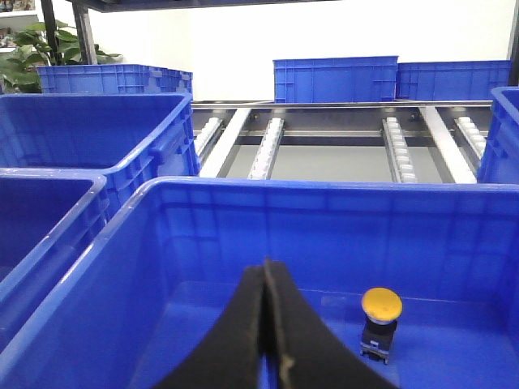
Operator: need width of the yellow cap @ (381, 301)
Tell me briefly.
Robot: 1.5 inches, roughly.
Operator: From the camera's point of view, which is nearer: the blue box @ (362, 79) or the blue bin @ (141, 297)? Tell me briefly.
Robot: Looks like the blue bin.
